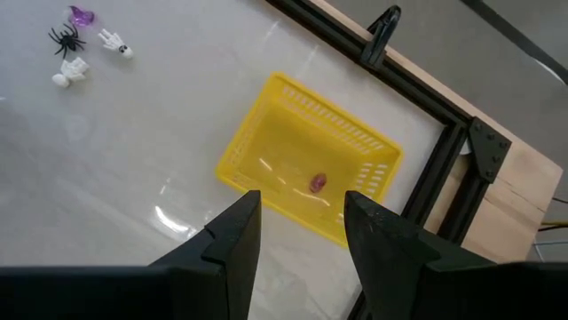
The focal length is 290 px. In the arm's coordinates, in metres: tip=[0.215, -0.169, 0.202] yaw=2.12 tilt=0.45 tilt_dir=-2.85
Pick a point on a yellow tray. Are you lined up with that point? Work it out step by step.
Yellow tray: at (300, 140)
Going straight down, the gripper lands at: (269, 190)
Offset right in the image ≈ 0.035 m
Offset up in the image ≈ 0.055 m
Image right, in the arm's axes = (cos(yaw), sin(yaw)) = (cos(2.12), sin(2.12)) = (-0.522, 0.853)
Image up, in the arm's axes = (-sin(yaw), cos(yaw)) = (-0.853, -0.522)
Move = offset right × image right + offset up × image up = 0.035 × (-0.522, 0.853) + 0.055 × (-0.853, -0.522) = (-0.065, 0.001) m
Target = tip + move = (0.215, -0.169) + (-0.065, 0.001) = (0.150, -0.168) m
Length of the move = √((-0.065)² + 0.001²) = 0.065 m
Lined up (within 0.02 m)? 0.065 ≥ 0.02, so no
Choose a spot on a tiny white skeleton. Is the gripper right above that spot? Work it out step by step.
Tiny white skeleton: at (115, 44)
Going straight down, the gripper lands at: (269, 190)
Offset right in the image ≈ -0.156 m
Offset up in the image ≈ 0.145 m
Image right, in the arm's axes = (cos(yaw), sin(yaw)) = (cos(2.12), sin(2.12)) = (-0.522, 0.853)
Image up, in the arm's axes = (-sin(yaw), cos(yaw)) = (-0.853, -0.522)
Move = offset right × image right + offset up × image up = -0.156 × (-0.522, 0.853) + 0.145 × (-0.853, -0.522) = (-0.042, -0.209) m
Target = tip + move = (0.215, -0.169) + (-0.042, -0.209) = (0.173, -0.378) m
Length of the move = √((-0.042)² + (-0.209)²) = 0.213 m
Lined up (within 0.02 m)? 0.213 ≥ 0.02, so no
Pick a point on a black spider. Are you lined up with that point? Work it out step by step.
Black spider: at (69, 41)
Going straight down, the gripper lands at: (269, 190)
Offset right in the image ≈ -0.202 m
Offset up in the image ≈ 0.148 m
Image right, in the arm's axes = (cos(yaw), sin(yaw)) = (cos(2.12), sin(2.12)) = (-0.522, 0.853)
Image up, in the arm's axes = (-sin(yaw), cos(yaw)) = (-0.853, -0.522)
Move = offset right × image right + offset up × image up = -0.202 × (-0.522, 0.853) + 0.148 × (-0.853, -0.522) = (-0.021, -0.250) m
Target = tip + move = (0.215, -0.169) + (-0.021, -0.250) = (0.194, -0.419) m
Length of the move = √((-0.021)² + (-0.250)²) = 0.251 m
Lined up (within 0.02 m)? 0.251 ≥ 0.02, so no
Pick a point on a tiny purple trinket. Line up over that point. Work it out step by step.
Tiny purple trinket: at (82, 18)
Going straight down, the gripper lands at: (269, 190)
Offset right in the image ≈ -0.193 m
Offset up in the image ≈ 0.173 m
Image right, in the arm's axes = (cos(yaw), sin(yaw)) = (cos(2.12), sin(2.12)) = (-0.522, 0.853)
Image up, in the arm's axes = (-sin(yaw), cos(yaw)) = (-0.853, -0.522)
Move = offset right × image right + offset up × image up = -0.193 × (-0.522, 0.853) + 0.173 × (-0.853, -0.522) = (-0.047, -0.255) m
Target = tip + move = (0.215, -0.169) + (-0.047, -0.255) = (0.168, -0.424) m
Length of the move = √((-0.047)² + (-0.255)²) = 0.259 m
Already lined up (within 0.02 m)? 0.259 ≥ 0.02, so no
